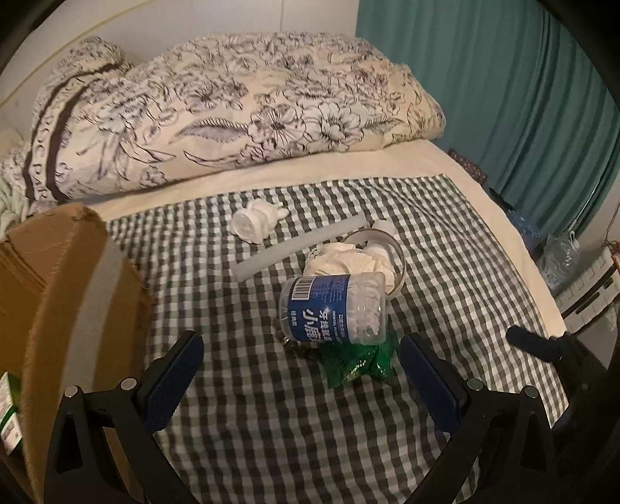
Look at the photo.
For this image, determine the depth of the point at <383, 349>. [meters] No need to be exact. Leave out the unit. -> 0.20
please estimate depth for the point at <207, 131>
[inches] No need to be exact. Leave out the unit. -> 13
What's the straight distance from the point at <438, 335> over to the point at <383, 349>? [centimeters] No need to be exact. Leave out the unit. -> 9
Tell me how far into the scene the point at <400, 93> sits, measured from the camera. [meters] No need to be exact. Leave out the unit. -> 0.44
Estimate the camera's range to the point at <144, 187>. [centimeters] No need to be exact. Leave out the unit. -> 35
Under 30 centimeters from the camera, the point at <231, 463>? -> yes
